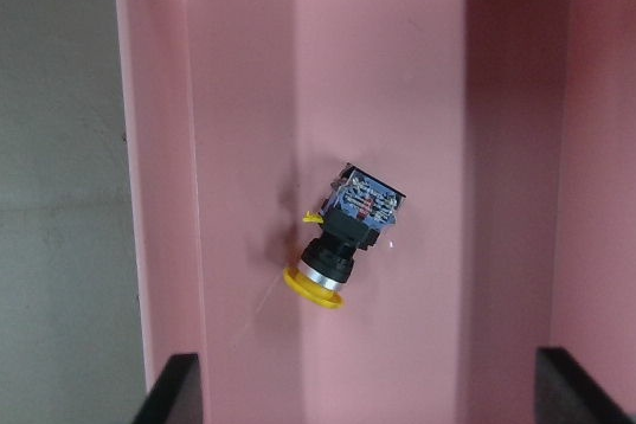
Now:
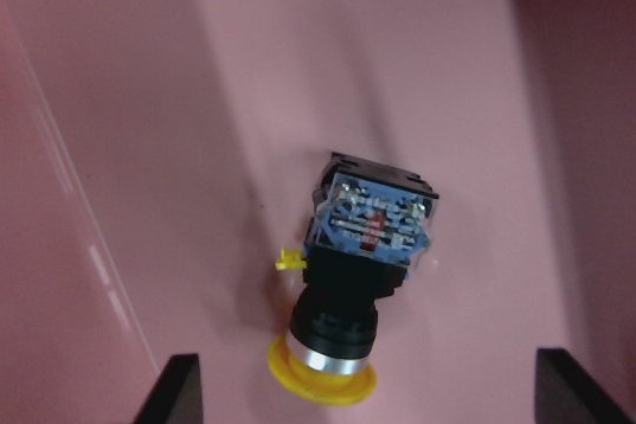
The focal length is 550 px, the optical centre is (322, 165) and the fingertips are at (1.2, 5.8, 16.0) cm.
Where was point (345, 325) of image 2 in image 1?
[337, 259]
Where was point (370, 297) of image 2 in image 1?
[354, 247]
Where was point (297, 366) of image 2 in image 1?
[301, 279]
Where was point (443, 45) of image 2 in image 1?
[423, 118]
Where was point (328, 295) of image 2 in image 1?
[332, 240]
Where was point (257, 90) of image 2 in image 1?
[314, 117]
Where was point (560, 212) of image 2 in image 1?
[469, 231]
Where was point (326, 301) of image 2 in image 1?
[329, 243]
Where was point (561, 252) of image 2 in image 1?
[466, 256]
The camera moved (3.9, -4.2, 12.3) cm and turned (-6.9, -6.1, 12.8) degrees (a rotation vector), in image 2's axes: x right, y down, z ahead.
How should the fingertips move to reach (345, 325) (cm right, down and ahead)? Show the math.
Match in image 1: (337, 259)
Lens distortion: small
Corrected for the turn = (337, 259) rotated by (6.9, 6.1, -12.8) degrees = (408, 181)
Shift in y = 181 - 325 = -144 px
Pixels from centre = 181 - 165 = 16 px
Depth = (focal length * move down - pixels from centre * move ahead) / shift = (550 * (-4.2) - 16 * 12.3) / (-144) = (-2310 - 196.8) / (-144) = -2506.8 / (-144) = 17.4 cm
Right of the camera = (x - centre x) * depth / focal length = (345 - 322) * 17.4 / 550 = 0.7 cm
Down from the camera = (y - centre y) * depth / focal length = (325 - 165) * 17.4 / 550 = 5.1 cm
From the fingertips = (right, down, depth) - fingertips = (0.7, 5.1, 17.4) - (1.2, 5.8, 16.0) = (-0.5, -0.7, 1.4) cm
Would the fingertips close on that exact spot? maybe
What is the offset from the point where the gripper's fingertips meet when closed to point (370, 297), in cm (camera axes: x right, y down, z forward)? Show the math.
Match in image 1: (354, 247)
Lens distortion: small
Corrected for the turn = (354, 247) rotated by (6.9, 6.1, -12.8) degrees = (422, 166)
Shift in y = 166 - 297 = -131 px
Pixels from centre = 166 - 165 = 1 px
Depth = (focal length * move down - pixels from centre * move ahead) / shift = (550 * (-4.2) - 1 * 12.3) / (-131) = (-2310 - 12.3) / (-131) = -2322.3 / (-131) = 17.7 cm
Right of the camera = (x - centre x) * depth / focal length = (370 - 322) * 17.7 / 550 = 1.5 cm
Down from the camera = (y - centre y) * depth / focal length = (297 - 165) * 17.7 / 550 = 4.2 cm
From the fingertips = (right, down, depth) - fingertips = (1.5, 4.2, 17.7) - (1.2, 5.8, 16.0) = (0.3, -1.6, 1.7) cm
Would the fingertips close on that exact spot? no
